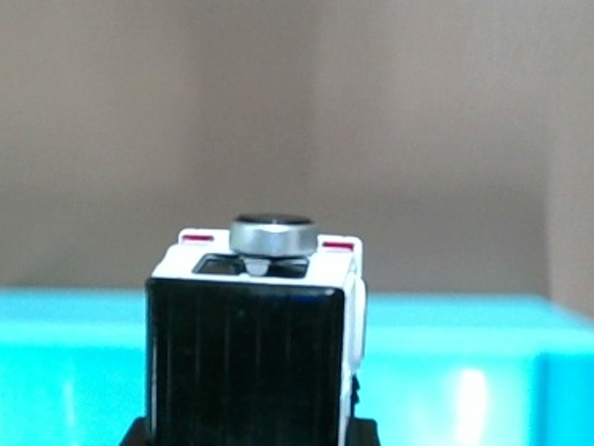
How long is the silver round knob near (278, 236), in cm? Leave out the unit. 2.1
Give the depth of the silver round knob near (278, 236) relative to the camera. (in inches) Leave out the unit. 5.5
